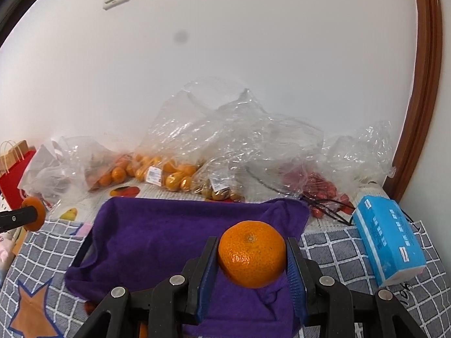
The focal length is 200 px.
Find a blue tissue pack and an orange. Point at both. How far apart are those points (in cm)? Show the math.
Blue tissue pack: at (395, 254), depth ≈ 22.2 cm
Orange: at (251, 249), depth ≈ 9.9 cm
Gap across the image ≈ 21.3 cm
Depth gap = 22.2 - 9.9 = 12.3 cm
Total distance = √(gap across the image² + depth gap²) = √(21.3² + 12.3²) = 24.6 cm
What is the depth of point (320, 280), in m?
0.075
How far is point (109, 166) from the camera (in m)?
0.385
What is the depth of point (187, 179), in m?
0.411
